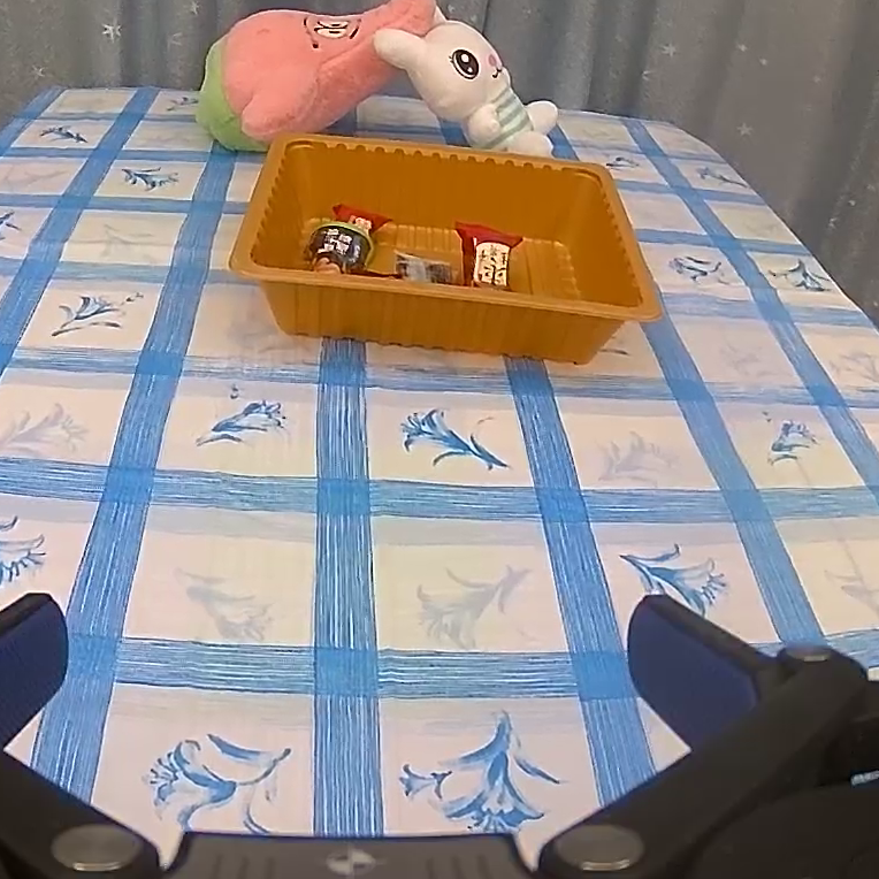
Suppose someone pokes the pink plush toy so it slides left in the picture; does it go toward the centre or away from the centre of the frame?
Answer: Away from the centre.
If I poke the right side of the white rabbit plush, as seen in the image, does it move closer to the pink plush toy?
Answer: Yes.
